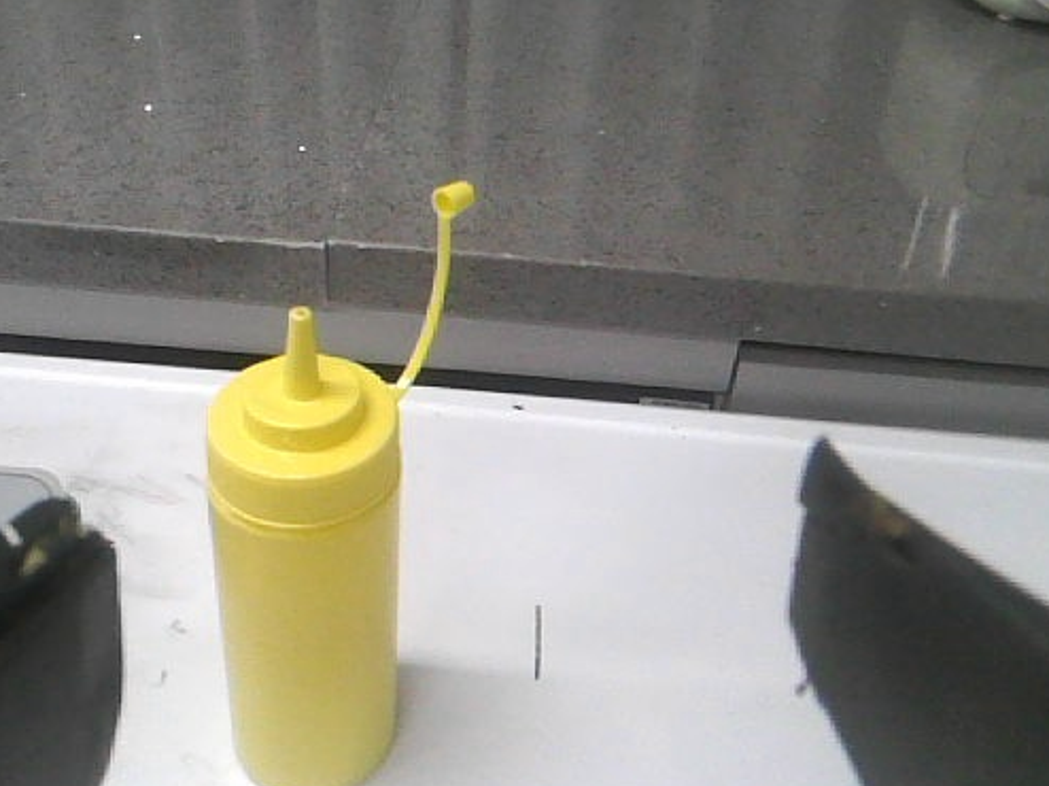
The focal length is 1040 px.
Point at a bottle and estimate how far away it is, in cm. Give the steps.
Position in the image: (302, 425)
Endpoints: (209, 464), (398, 493)
Size in the image = sqrt((398 - 209)^2 + (493 - 464)^2) = 191 px
True size: about 6.0 cm
Depth = focal length * true size / size in the image = 1040 * 6.0 / 191 = 32.7 cm
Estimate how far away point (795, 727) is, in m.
0.423
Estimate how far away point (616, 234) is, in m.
0.571
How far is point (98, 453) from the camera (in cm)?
54.7
